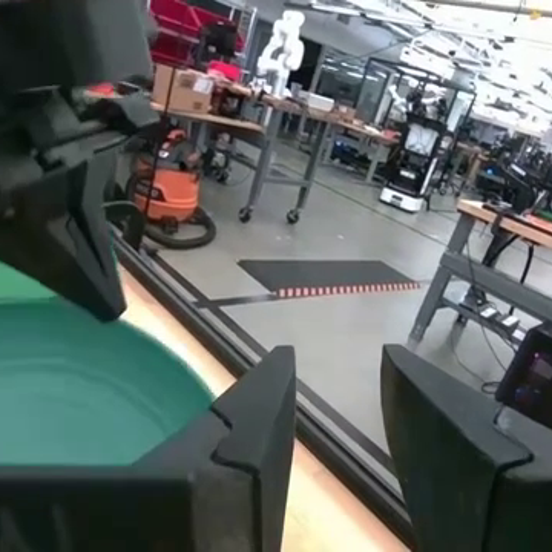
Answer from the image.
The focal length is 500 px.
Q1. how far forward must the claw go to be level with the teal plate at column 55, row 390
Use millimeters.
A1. 113 millimeters

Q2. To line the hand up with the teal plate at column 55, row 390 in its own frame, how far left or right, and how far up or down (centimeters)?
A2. 12.5 centimeters to the left, then 8.1 centimeters down

